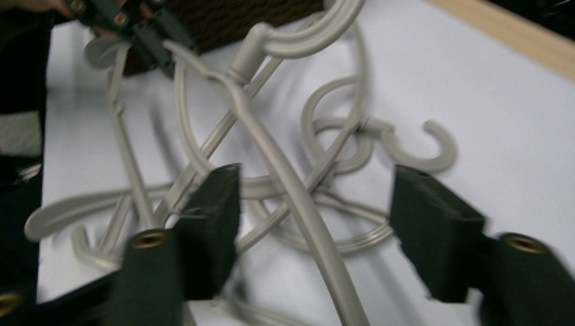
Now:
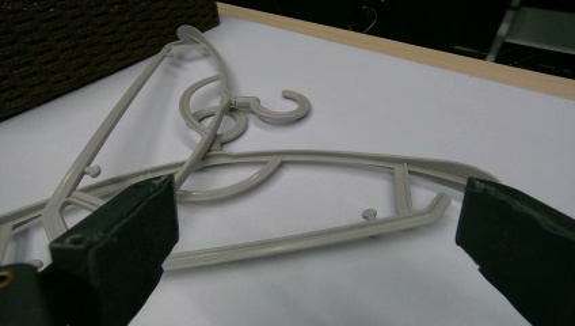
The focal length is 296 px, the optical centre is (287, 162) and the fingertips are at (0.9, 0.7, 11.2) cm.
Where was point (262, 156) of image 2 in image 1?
[374, 214]
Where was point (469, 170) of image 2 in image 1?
out of view
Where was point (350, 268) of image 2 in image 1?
out of view
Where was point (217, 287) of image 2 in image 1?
out of view
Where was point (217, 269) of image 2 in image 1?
out of view
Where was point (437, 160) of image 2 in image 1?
out of view
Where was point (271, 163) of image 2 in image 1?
[385, 227]
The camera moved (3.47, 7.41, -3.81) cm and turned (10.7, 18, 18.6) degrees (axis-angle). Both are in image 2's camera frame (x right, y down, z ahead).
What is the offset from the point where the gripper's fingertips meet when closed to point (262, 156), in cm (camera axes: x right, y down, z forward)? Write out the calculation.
Same point in image 1: (374, 214)
Lens distortion: small
With the camera's turn undone = (374, 214) rotated by (-10.7, -18, -18.6) degrees = (302, 253)
Disparity in y = 253 - 156 = 97 px
Pixels from centre = 253 - 162 = 91 px
Depth = (focal length * move down - pixels from centre * move ahead) / disparity = (296 * 7.41 - 91 * (-3.81)) / 97 = (2193.36 - (-346.71)) / 97 = 2540.07 / 97 = 26.2 cm
Right of the camera = (x - centre x) * depth / focal length = (262 - 287) * 26.2 / 296 = -2.2 cm
Down from the camera = (y - centre y) * depth / focal length = (156 - 162) * 26.2 / 296 = -0.5 cm
From the fingertips = (right, down, depth) - fingertips = (-2.2, -0.5, 26.2) - (0.9, 0.7, 11.2) = (-3.1, -1.2, 15.0) cm
Between the fingers? no
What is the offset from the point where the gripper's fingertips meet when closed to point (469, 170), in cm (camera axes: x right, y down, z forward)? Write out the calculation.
Same point in image 1: out of view, so can't triangulate
Depth by eye: about 21.5 cm
Right of the camera: about 13.4 cm
Down from the camera: about 0.6 cm
From the fingertips = (right, down, depth) - fingertips = (13.4, 0.6, 21.5) - (0.9, 0.7, 11.2) = (12.5, -0.1, 10.3) cm
Between the fingers? no
